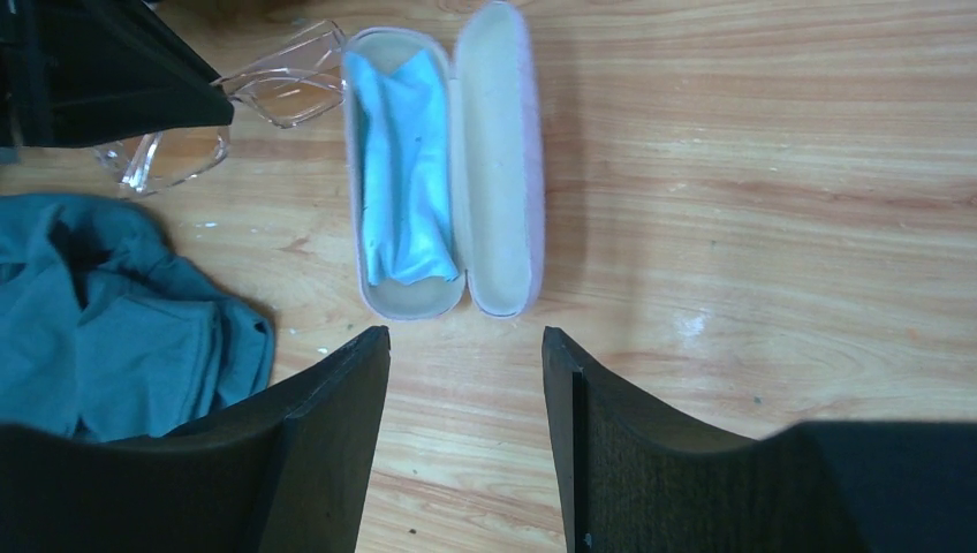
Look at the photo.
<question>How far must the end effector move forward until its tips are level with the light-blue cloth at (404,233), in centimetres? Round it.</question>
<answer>About 11 cm along the axis.</answer>
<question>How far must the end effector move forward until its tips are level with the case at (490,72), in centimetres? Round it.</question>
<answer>About 17 cm along the axis.</answer>
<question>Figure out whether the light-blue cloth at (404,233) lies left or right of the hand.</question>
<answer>Looks like left.</answer>
